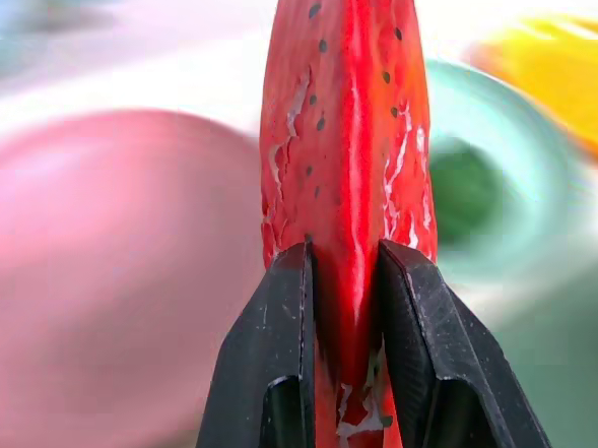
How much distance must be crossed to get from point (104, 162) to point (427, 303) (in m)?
0.241

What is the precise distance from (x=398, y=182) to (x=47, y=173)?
0.760ft

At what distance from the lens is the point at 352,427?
0.082 meters

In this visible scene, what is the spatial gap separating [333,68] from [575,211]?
241 mm

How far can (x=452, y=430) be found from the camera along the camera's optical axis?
6.2 centimetres

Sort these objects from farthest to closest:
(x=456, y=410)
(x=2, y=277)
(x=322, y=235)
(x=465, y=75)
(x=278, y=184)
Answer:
(x=465, y=75)
(x=2, y=277)
(x=278, y=184)
(x=322, y=235)
(x=456, y=410)

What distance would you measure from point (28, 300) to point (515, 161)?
30.5 cm

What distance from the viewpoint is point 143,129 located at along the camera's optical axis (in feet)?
0.878

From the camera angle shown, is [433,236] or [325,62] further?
[433,236]

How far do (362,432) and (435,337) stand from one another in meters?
0.032

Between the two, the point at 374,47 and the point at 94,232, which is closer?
the point at 374,47

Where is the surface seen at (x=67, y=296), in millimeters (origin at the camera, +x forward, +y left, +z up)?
(201, 115, -36)

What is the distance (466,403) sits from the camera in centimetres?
5.9

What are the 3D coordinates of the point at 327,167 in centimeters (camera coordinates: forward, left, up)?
(8.8, -0.6, 1.3)

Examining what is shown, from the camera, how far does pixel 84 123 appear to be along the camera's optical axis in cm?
26.7

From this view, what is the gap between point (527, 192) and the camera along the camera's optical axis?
0.841 ft

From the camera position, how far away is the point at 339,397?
0.266 feet

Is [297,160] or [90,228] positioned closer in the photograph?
[297,160]

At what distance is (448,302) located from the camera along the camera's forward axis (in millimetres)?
70

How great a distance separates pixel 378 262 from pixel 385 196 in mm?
17

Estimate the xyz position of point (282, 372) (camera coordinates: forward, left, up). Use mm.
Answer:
(61, 2, -22)

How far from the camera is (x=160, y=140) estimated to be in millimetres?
264

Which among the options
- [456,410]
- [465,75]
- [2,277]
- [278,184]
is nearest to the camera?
[456,410]
